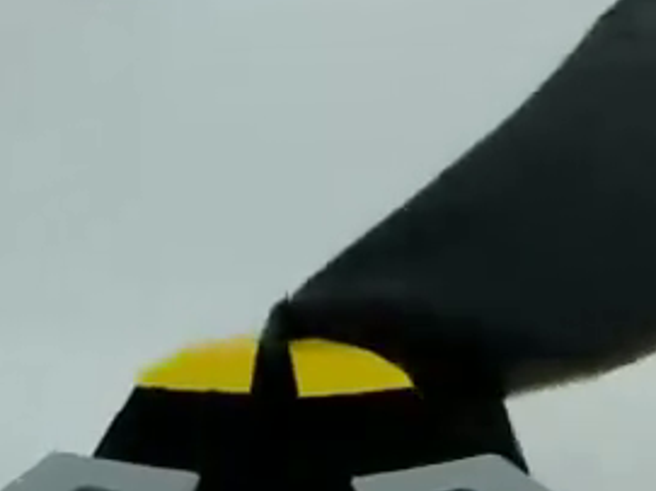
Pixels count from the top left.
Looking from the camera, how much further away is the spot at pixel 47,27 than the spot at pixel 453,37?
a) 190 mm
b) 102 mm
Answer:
b
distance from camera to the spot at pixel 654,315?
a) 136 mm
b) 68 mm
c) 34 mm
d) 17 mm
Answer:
a
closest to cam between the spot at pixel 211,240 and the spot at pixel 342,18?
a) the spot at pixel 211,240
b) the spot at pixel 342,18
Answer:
a
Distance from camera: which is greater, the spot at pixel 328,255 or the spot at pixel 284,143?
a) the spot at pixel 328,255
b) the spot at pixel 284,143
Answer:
b
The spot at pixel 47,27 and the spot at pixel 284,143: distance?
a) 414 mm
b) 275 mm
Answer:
b
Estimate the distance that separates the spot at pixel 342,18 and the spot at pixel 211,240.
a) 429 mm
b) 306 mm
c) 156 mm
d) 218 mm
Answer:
c
